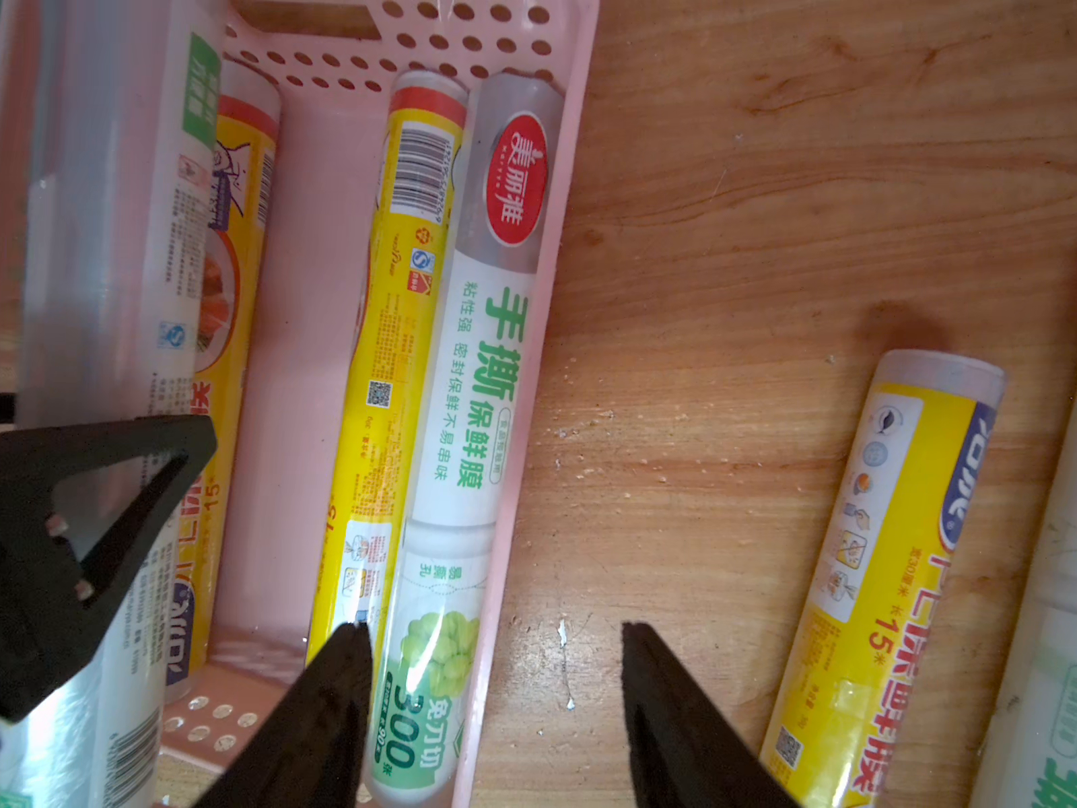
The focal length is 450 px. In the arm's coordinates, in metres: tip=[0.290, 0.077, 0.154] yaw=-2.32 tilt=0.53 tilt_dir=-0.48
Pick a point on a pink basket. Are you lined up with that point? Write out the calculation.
Pink basket: pixel (332, 74)
Where the gripper would land: (550, 514)
Gap right in the image ≈ -0.106 m
Gap up in the image ≈ 0.207 m
Image right, in the arm's axes = (cos(yaw), sin(yaw)) = (cos(-2.32), sin(-2.32)) = (-0.681, -0.732)
Image up, in the arm's axes = (-sin(yaw), cos(yaw)) = (0.732, -0.681)
Move = gap right × image right + gap up × image up = -0.106 × (-0.681, -0.732) + 0.207 × (0.732, -0.681) = (0.224, -0.063) m
Target = tip + move = (0.290, 0.077) + (0.224, -0.063) = (0.514, 0.014) m
Distance to move = √(0.224² + (-0.063)²) = 0.233 m
Lined up (within 0.02 m)? 0.233 ≥ 0.02, so no
